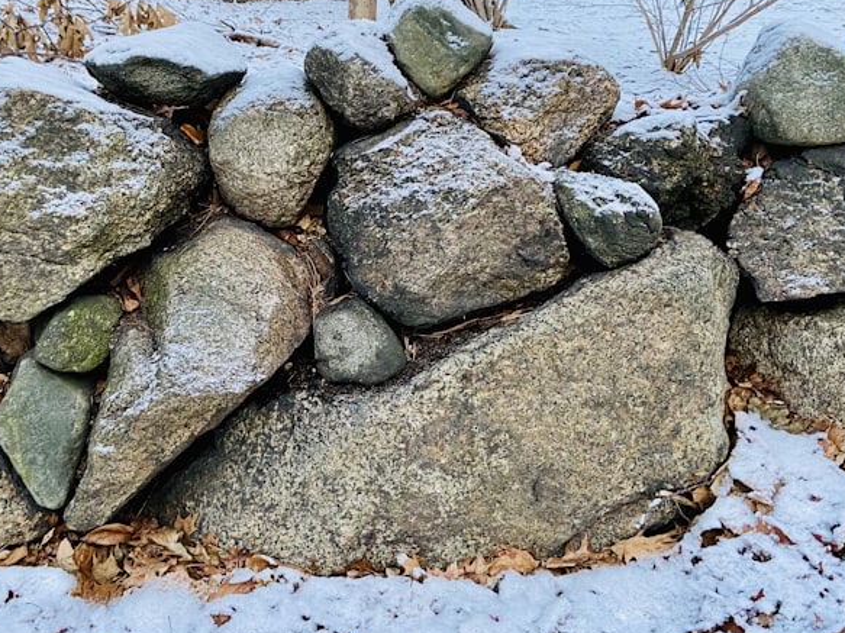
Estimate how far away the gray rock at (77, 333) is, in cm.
265.2
